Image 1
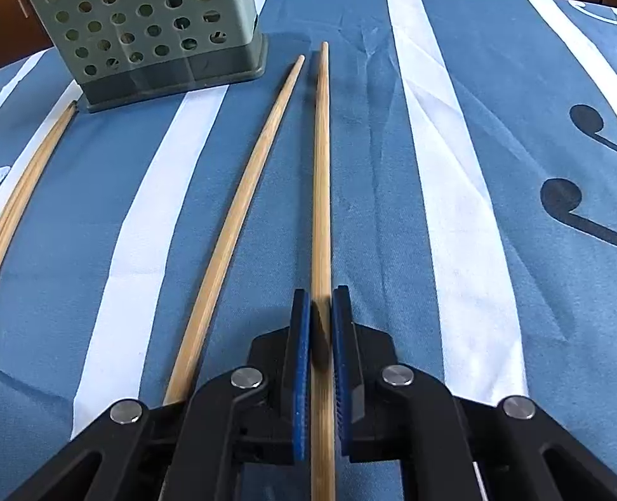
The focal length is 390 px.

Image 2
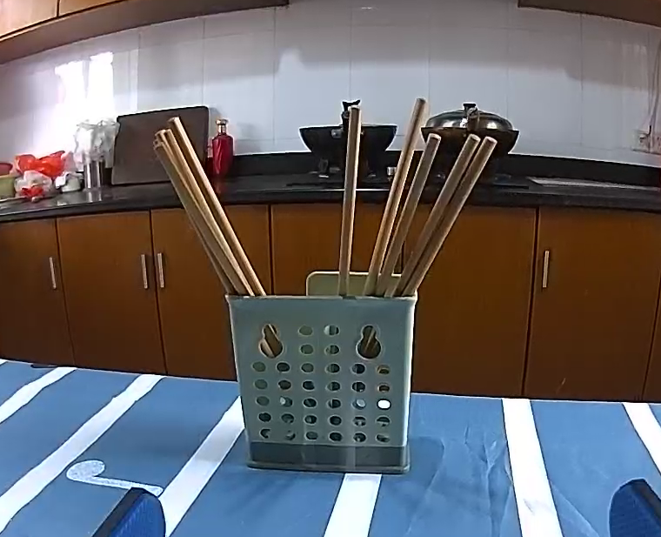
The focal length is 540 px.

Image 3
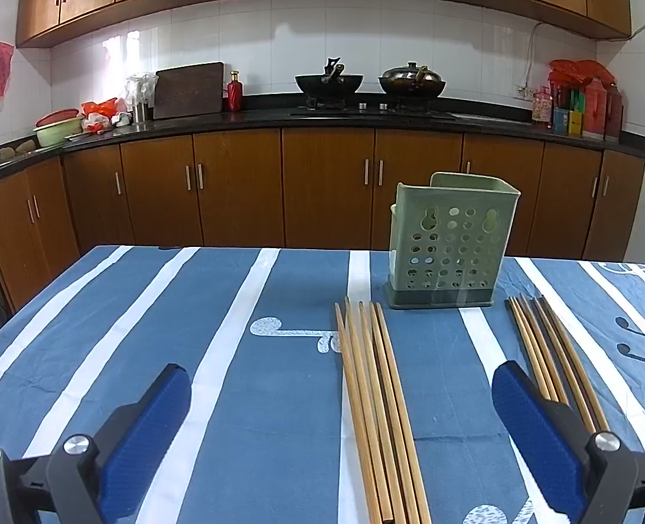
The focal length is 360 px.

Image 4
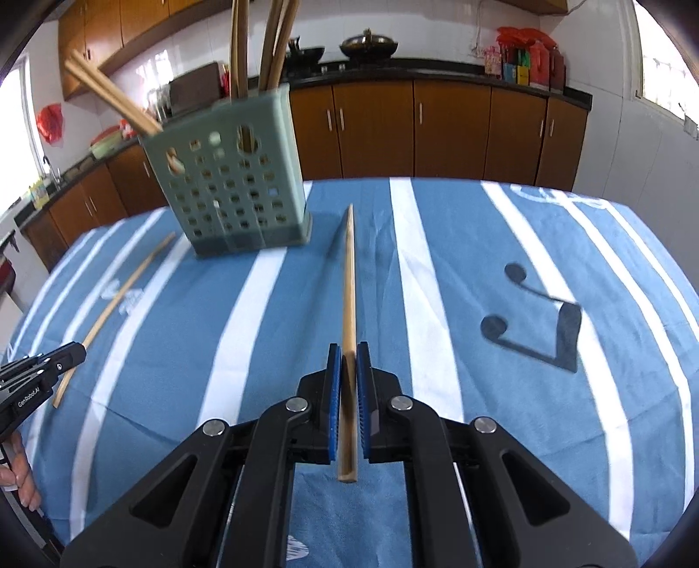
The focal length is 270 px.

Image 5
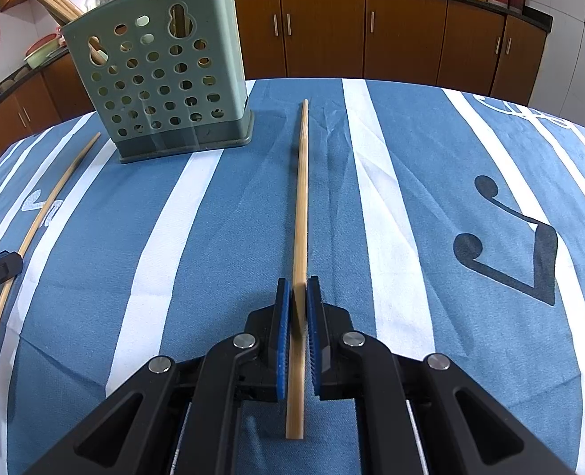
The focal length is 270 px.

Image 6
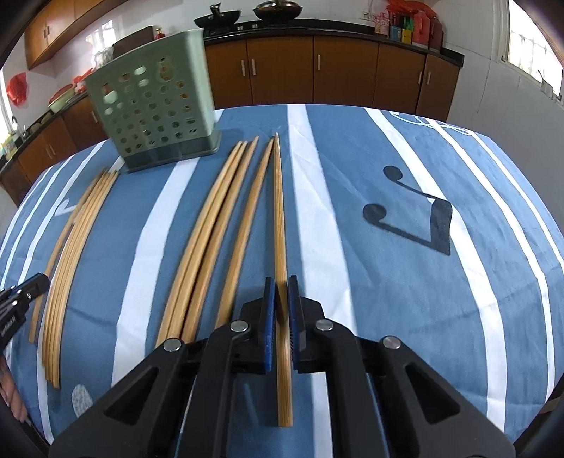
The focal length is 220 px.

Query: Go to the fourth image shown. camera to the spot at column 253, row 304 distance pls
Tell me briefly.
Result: Roughly 207 mm.
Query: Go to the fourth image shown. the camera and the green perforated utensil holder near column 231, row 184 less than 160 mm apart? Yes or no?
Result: no
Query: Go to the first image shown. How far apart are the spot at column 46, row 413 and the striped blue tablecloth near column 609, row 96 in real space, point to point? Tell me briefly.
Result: ~340 mm
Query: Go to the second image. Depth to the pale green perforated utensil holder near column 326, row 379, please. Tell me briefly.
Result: Its depth is about 386 mm.
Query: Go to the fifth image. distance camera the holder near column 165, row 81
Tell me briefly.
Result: That's 162 mm.
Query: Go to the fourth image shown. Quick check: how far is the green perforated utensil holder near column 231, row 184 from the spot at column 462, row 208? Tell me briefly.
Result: About 246 mm, straight-line.
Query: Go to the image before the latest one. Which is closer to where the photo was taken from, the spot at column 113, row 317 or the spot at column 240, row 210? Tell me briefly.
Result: The spot at column 113, row 317 is closer to the camera.
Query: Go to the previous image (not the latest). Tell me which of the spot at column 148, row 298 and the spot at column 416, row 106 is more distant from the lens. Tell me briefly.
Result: The spot at column 416, row 106 is deeper.
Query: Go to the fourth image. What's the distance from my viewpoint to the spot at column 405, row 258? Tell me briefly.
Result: 230 mm, roughly.
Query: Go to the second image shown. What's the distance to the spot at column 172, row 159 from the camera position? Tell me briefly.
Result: It's 325 mm away.
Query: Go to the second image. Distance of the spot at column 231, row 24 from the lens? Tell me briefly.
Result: 2021 mm, roughly.
